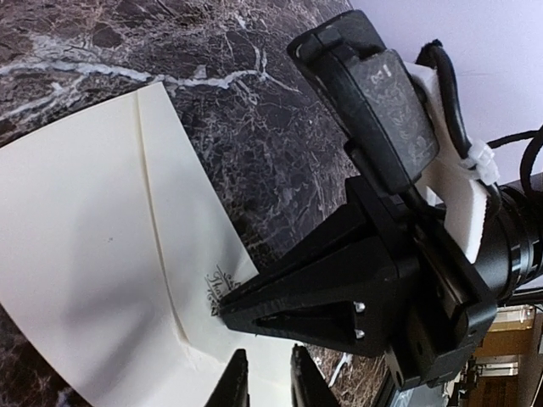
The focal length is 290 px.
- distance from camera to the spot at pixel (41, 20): 0.087 metres
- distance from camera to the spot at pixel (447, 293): 0.083 metres
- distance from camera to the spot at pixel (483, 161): 0.066 metres
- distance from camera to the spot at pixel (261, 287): 0.124 metres
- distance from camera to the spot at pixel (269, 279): 0.123 metres
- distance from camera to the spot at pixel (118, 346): 0.097 metres
